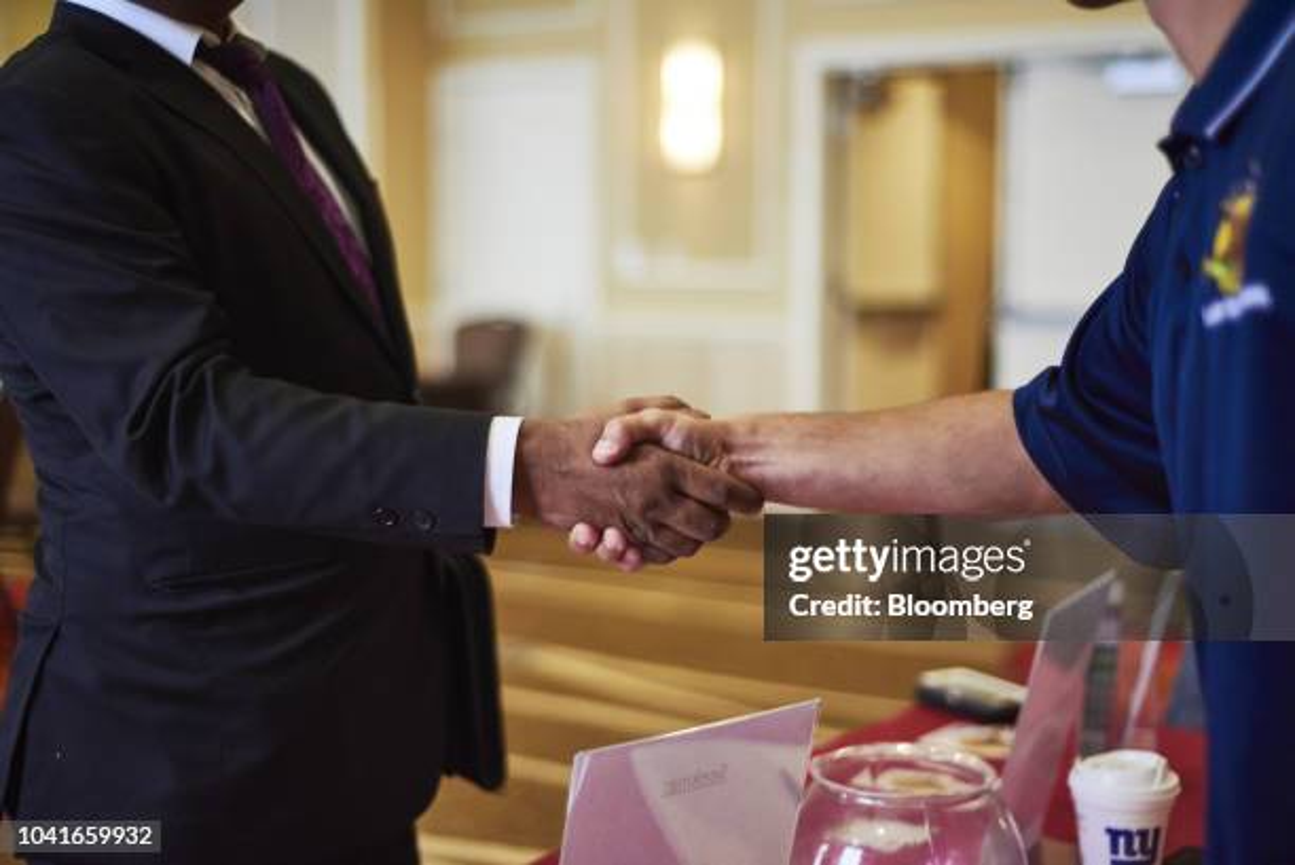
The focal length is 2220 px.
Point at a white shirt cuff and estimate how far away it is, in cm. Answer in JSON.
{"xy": [500, 472], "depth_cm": 151.2}
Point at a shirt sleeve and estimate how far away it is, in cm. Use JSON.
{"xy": [1099, 411], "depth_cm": 149.2}
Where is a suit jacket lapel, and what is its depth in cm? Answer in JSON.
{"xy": [360, 199], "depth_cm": 177.8}
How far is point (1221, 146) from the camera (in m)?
1.202
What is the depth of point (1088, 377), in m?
1.500
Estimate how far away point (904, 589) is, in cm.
134.9
